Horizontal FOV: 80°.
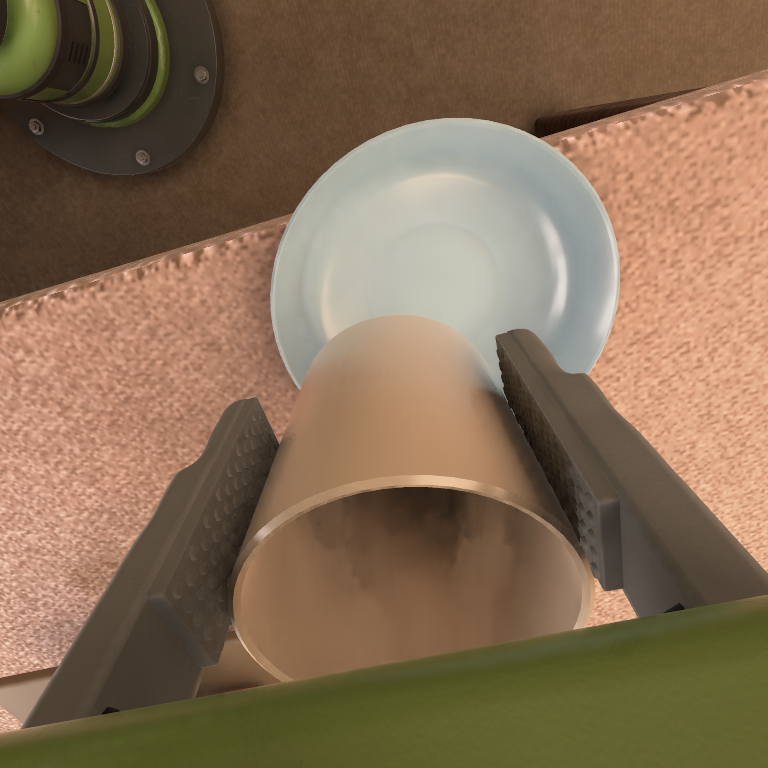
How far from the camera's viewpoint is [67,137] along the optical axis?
2.747 ft

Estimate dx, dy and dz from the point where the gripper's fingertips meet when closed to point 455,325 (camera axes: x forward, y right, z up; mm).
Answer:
(130, 44, 37)

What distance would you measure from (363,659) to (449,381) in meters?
0.077

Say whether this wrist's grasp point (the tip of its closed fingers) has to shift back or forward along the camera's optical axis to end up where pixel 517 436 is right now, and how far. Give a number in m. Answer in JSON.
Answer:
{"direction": "back", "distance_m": 0.039}

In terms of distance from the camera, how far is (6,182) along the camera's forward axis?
2.991 ft

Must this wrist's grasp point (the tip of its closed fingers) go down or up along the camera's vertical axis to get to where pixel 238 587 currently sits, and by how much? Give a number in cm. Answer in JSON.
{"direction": "down", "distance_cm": 3.9}

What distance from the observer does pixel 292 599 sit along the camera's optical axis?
121 mm

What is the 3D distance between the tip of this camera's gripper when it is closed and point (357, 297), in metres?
0.131

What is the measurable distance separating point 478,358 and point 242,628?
9.8cm

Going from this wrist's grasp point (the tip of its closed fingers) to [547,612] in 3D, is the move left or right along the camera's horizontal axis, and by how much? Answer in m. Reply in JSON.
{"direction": "right", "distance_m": 0.040}

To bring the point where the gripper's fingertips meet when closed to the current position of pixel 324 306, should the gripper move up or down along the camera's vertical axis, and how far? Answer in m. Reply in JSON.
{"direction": "up", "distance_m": 0.045}

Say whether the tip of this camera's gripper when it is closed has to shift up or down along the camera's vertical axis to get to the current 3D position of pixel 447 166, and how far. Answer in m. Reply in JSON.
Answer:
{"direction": "up", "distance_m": 0.109}

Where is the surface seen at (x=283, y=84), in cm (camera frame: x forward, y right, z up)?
(84.4, -18.5, 55.2)

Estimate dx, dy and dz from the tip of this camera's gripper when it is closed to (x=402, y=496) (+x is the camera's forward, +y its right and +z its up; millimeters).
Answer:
(31, 8, -42)

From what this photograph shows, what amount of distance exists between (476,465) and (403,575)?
0.079 metres

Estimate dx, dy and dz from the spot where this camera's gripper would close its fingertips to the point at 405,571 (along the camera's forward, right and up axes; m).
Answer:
(0.001, 0.008, -0.059)

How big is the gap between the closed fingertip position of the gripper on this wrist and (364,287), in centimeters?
13.1

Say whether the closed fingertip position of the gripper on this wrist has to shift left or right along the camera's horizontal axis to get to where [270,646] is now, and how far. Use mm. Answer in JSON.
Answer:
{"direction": "left", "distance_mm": 26}

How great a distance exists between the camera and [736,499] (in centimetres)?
35.5

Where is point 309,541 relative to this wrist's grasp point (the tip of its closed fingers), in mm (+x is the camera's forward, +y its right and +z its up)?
(-6, -22, -47)
